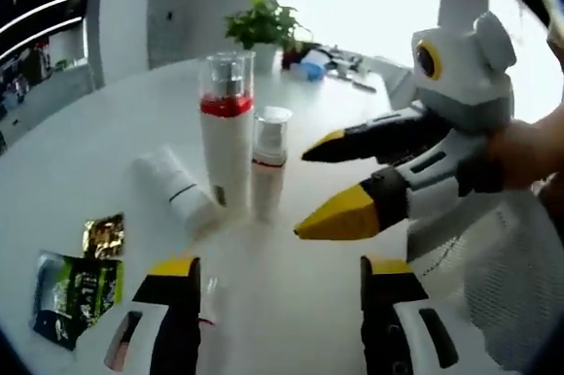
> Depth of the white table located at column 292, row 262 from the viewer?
Roughly 18.8 centimeters from the viewpoint.
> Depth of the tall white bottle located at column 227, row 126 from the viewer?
Roughly 15.7 centimeters from the viewpoint.
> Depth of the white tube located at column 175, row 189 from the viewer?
Roughly 21.0 centimeters from the viewpoint.
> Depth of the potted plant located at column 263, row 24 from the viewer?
Roughly 70.4 centimeters from the viewpoint.
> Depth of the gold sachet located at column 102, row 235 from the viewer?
Roughly 17.1 centimeters from the viewpoint.
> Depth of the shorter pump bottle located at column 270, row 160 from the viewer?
Roughly 16.7 centimeters from the viewpoint.
